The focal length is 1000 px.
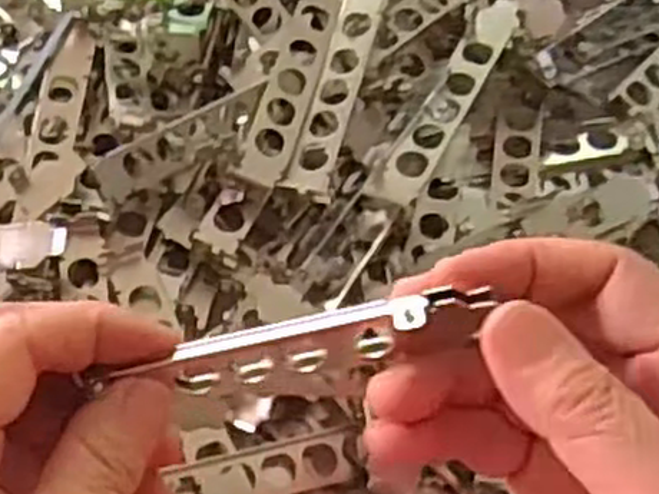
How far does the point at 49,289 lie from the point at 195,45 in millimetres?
126

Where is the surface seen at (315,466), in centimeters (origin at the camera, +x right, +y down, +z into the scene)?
(-0.5, 7.9, 36.3)

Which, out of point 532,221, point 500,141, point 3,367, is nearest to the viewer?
point 3,367

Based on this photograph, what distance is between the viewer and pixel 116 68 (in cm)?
41.4

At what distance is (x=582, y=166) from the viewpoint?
0.437 m

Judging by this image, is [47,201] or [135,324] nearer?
[135,324]

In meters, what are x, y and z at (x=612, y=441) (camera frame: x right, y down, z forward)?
(0.066, 0.046, 0.250)

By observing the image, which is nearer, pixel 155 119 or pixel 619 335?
pixel 619 335

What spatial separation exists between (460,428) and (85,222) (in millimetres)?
172

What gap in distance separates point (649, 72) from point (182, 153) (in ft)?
0.729

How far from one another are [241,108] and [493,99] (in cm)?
11.7

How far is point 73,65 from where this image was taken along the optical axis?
403 millimetres

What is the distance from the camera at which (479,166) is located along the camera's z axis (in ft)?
1.433

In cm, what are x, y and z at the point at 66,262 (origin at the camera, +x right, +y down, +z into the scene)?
(-10.2, 0.6, 37.8)

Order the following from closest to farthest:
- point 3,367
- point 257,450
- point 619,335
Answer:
point 3,367, point 619,335, point 257,450

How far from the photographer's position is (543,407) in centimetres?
25.8

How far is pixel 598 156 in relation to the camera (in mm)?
438

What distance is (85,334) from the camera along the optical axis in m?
0.266

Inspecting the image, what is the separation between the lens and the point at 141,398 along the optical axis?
276mm

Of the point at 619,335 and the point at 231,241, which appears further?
the point at 231,241

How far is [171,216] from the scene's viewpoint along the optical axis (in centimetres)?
40.0

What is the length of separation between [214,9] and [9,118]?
3.91 inches

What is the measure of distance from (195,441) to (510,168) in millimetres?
179
